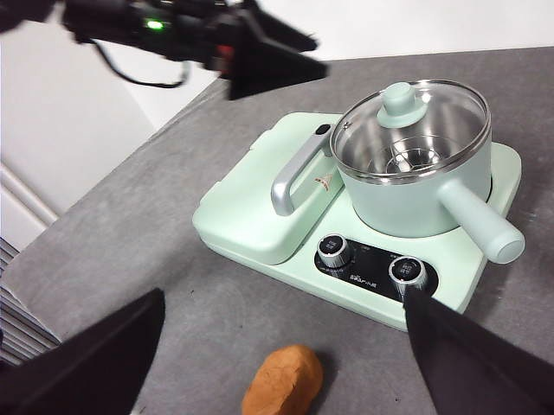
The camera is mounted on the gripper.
What's the lateral misalignment of the lid at [414, 130] relative to the jaws? (in mm) Answer: right: 128 millimeters
Robot, how far forward along the approach axis is the potato at [286, 384] from your fingertips? (in mm) Answer: approx. 174 millimeters
How much further along its pointing direction must the tool tip go to reach the level of the lid at [414, 130]? (in mm) Answer: approx. 283 millimeters
Robot, how far up or down in your own frame do you need to shift to line up with the potato at [286, 384]? (in mm) Answer: down: 213 millimeters
